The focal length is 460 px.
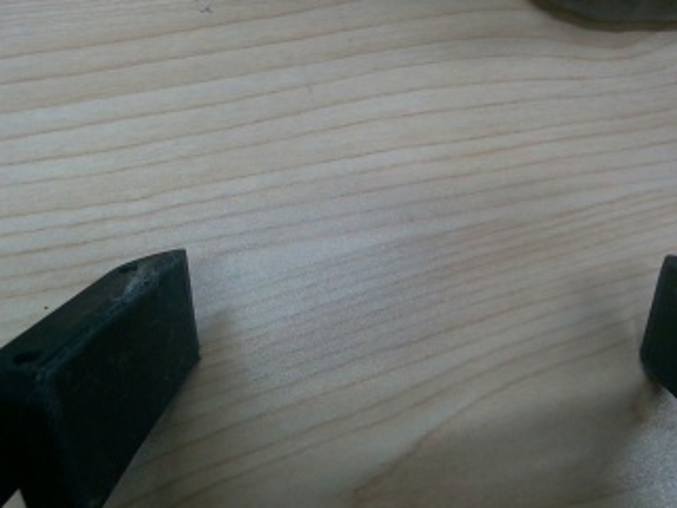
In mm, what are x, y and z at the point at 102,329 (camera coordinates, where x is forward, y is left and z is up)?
(65, 32, -10)

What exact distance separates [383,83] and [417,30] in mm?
23

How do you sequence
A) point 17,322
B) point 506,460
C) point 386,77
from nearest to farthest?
1. point 506,460
2. point 17,322
3. point 386,77

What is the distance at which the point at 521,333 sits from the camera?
0.096 metres

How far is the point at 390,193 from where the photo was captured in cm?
11.3

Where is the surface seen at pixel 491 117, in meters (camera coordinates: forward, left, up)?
(0.121, -0.042, 0.037)

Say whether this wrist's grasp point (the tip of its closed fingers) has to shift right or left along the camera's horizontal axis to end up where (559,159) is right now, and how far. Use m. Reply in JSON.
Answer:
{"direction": "right", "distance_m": 0.038}

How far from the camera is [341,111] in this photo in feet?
0.410

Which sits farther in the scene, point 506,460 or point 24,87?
point 24,87

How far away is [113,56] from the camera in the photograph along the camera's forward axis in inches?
5.49

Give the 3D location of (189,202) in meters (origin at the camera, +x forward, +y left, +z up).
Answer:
(0.117, 0.036, 0.013)

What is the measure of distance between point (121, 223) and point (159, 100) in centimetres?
3.8

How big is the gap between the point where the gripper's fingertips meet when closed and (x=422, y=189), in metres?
0.024

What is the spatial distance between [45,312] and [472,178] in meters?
0.104

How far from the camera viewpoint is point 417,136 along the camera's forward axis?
0.393ft

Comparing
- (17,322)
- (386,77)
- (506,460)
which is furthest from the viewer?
(386,77)

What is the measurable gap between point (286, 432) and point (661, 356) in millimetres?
72

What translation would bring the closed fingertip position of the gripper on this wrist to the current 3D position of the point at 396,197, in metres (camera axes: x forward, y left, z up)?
(0.000, 0.005, 0.021)

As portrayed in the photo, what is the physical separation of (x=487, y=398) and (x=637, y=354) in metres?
0.034

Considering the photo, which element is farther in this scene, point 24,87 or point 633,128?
point 24,87

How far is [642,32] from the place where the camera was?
5.11 inches

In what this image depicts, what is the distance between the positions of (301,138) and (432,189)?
3.7 cm

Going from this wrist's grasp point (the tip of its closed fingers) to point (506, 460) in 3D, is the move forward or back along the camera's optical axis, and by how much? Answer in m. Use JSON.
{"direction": "back", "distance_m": 0.026}

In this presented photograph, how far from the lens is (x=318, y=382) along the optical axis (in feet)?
0.315

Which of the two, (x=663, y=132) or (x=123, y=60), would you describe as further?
(x=123, y=60)

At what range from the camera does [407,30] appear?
0.446 ft

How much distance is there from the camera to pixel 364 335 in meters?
0.099
